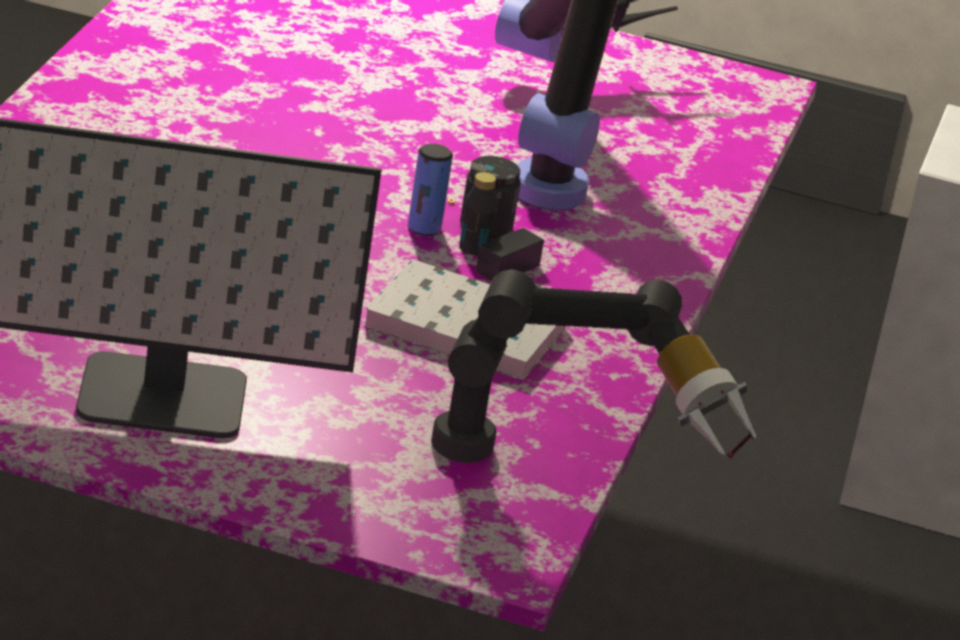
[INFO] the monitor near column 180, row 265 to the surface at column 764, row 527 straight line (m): 2.03
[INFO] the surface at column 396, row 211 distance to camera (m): 4.75
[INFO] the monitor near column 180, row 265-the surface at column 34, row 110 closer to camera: monitor near column 180, row 265
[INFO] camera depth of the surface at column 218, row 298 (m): 4.13
